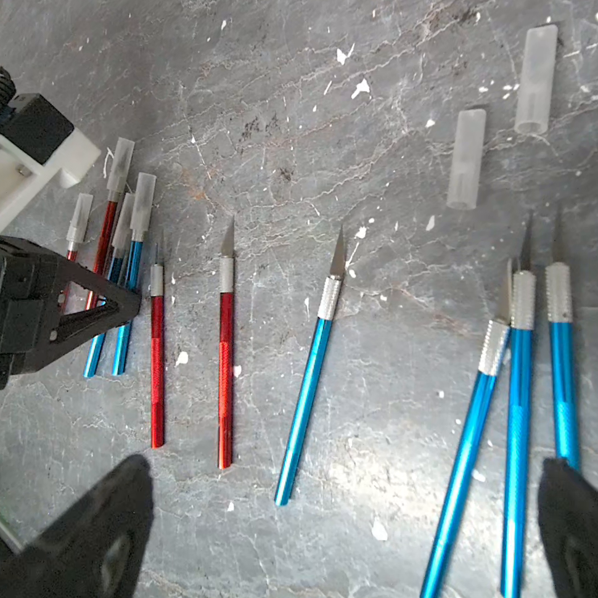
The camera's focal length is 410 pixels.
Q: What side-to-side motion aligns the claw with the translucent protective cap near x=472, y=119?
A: Right 52 millimeters
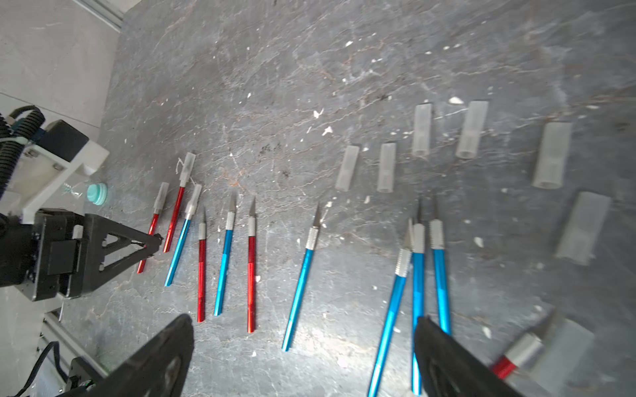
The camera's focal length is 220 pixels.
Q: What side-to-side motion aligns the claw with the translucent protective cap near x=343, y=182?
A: Right 33 millimeters
